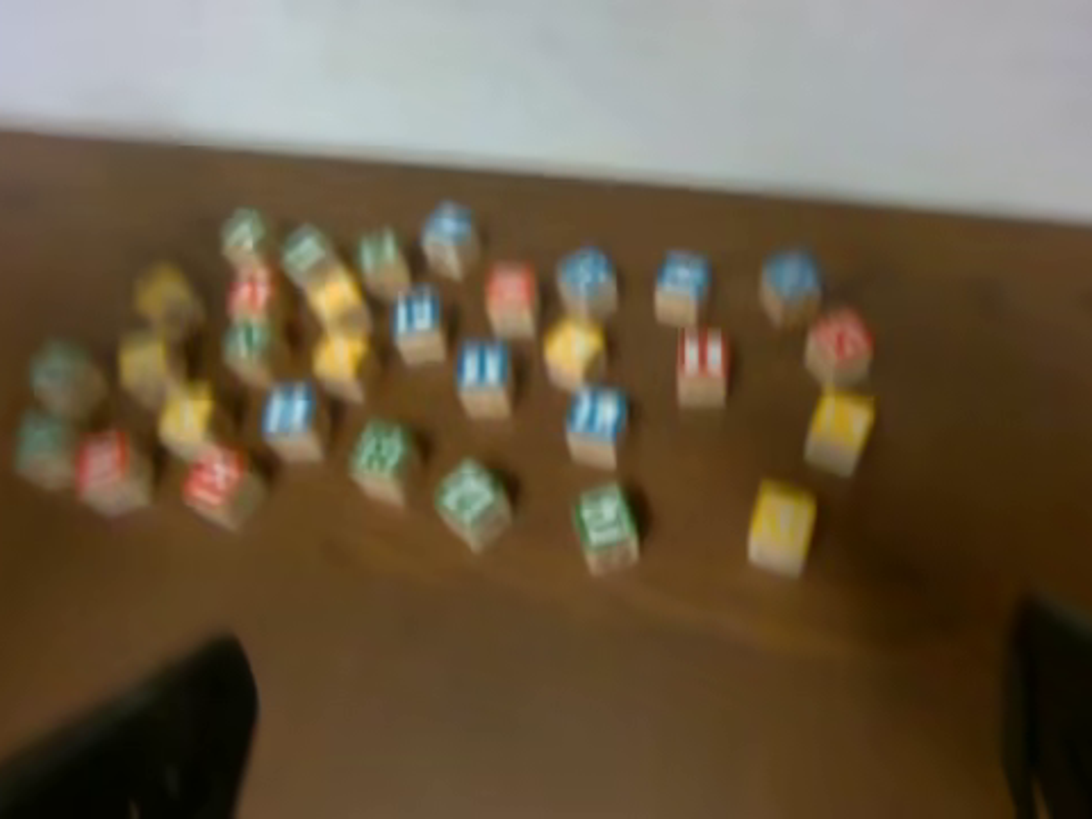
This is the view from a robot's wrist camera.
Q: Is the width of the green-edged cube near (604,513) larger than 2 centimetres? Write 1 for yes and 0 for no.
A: 1
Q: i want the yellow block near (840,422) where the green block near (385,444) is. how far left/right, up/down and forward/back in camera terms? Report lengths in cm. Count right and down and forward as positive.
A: [-27, +1, +2]
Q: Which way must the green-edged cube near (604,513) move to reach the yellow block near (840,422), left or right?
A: right
